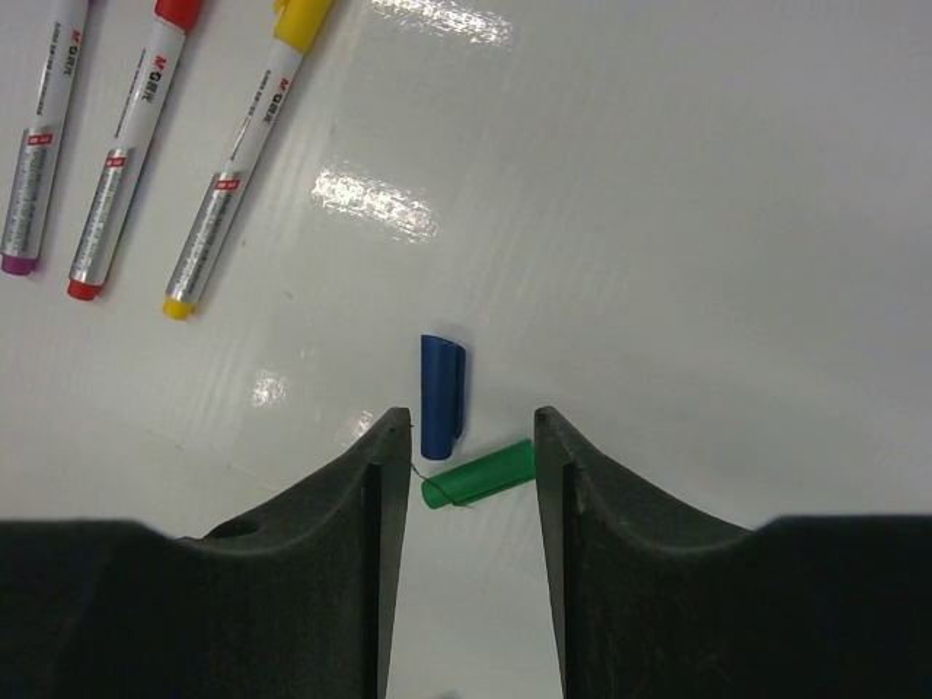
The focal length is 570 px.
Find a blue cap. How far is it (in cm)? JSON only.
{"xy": [441, 356], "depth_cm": 18.5}
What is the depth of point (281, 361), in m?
0.204
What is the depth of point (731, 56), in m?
0.164
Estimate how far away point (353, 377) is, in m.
0.201
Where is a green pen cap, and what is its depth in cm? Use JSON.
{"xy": [503, 469], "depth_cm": 18.8}
